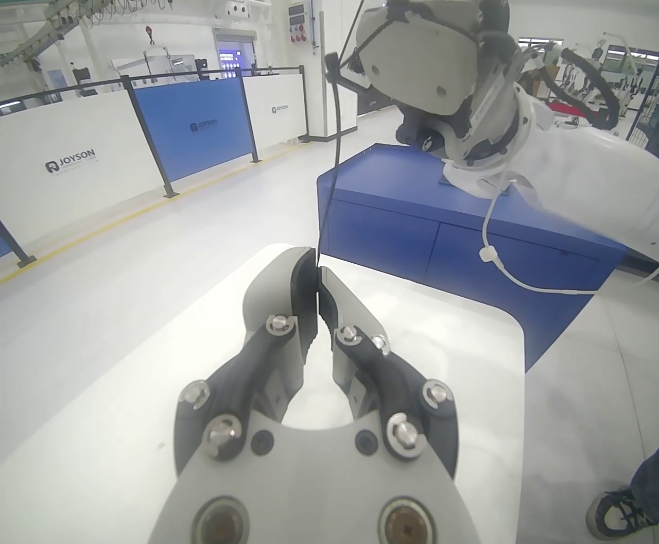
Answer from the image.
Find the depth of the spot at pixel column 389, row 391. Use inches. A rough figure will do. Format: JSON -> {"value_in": 3}
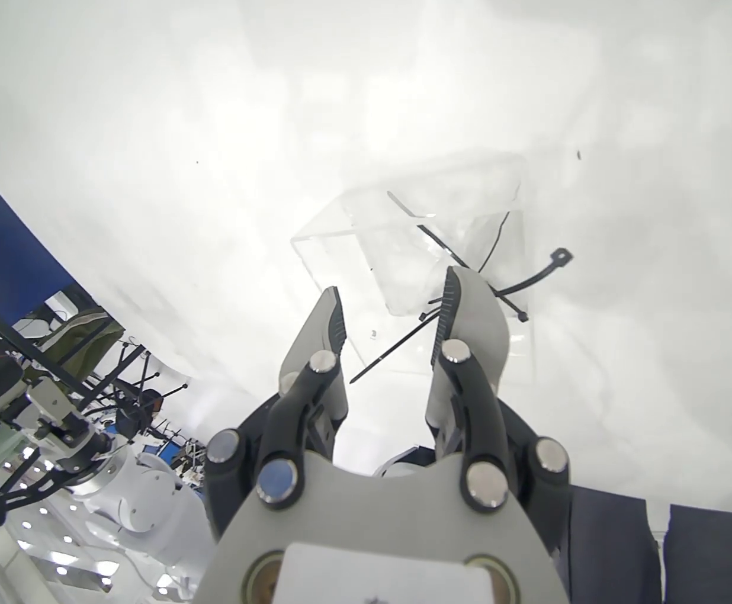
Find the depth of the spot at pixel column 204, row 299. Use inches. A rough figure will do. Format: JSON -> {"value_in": 11}
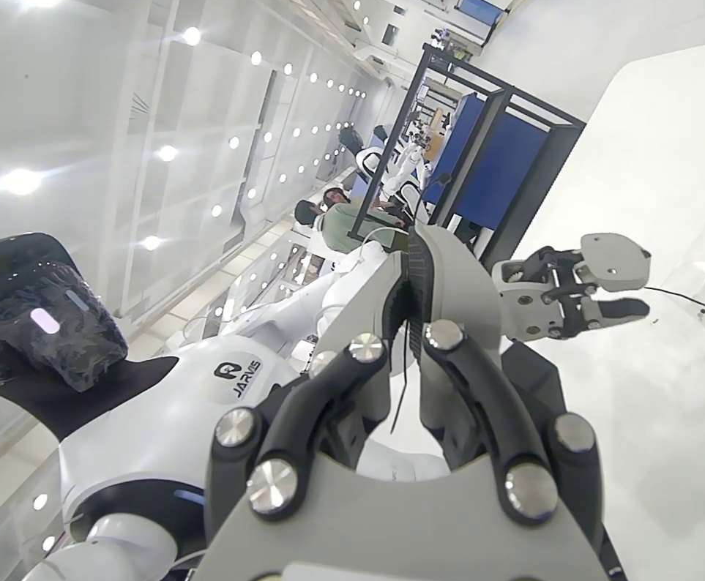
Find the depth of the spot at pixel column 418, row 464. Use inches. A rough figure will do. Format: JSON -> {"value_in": 25}
